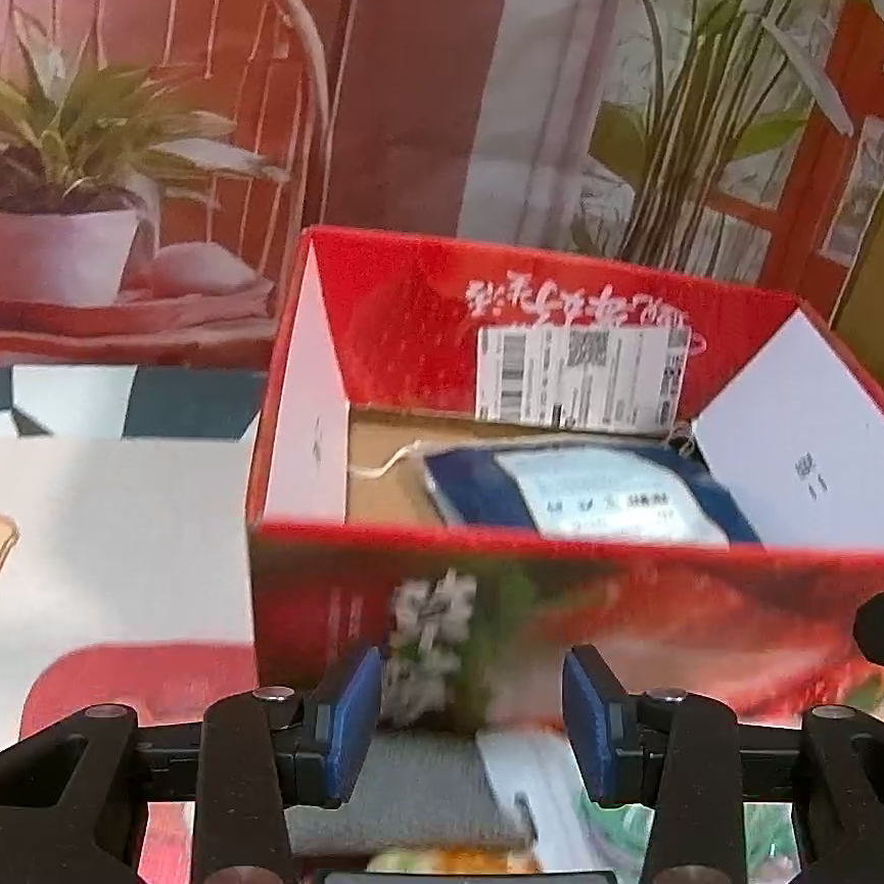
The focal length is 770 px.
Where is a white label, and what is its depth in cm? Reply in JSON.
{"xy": [563, 377], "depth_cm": 43.6}
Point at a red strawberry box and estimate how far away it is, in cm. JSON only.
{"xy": [392, 322], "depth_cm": 40.5}
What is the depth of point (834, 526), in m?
0.358
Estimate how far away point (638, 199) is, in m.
0.569
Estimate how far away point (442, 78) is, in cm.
48.5
